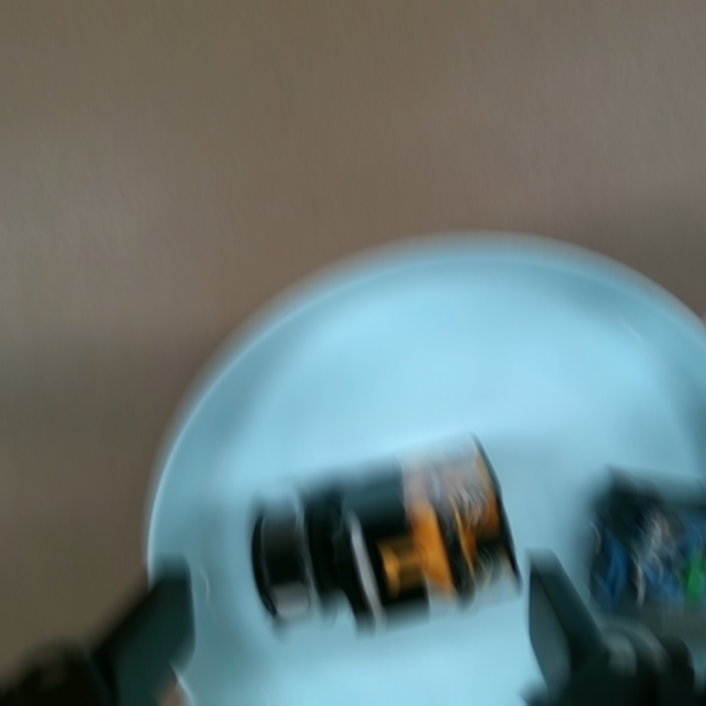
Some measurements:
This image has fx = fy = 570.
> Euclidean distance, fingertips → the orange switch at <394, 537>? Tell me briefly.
28 mm away.
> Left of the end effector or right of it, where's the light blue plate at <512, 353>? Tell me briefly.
Easy: right.
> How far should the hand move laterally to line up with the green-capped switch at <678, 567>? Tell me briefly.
Close to 88 mm right.
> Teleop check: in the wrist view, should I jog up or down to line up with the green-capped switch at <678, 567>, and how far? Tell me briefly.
Just 5 mm up.
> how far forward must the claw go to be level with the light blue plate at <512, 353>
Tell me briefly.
Estimated 13 mm.
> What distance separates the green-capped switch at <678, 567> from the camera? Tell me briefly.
156 mm, roughly.
